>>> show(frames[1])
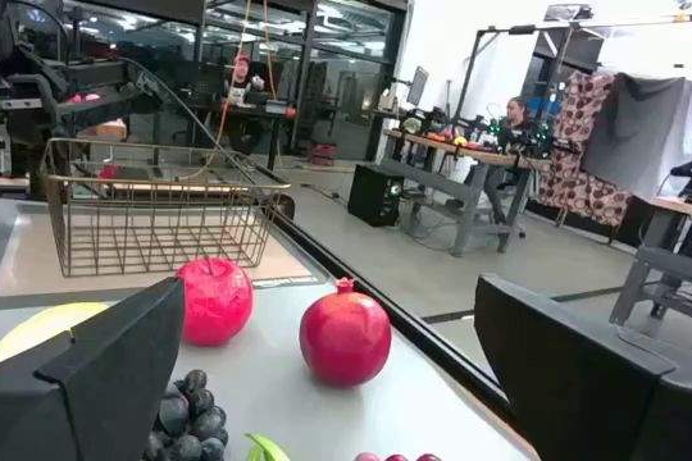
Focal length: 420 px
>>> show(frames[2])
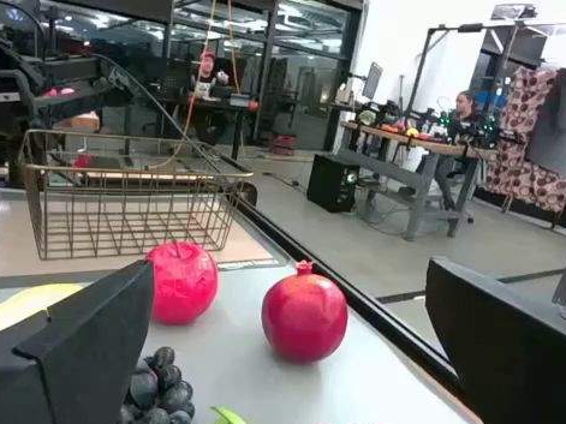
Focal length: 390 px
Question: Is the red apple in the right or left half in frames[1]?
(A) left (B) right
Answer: (A)

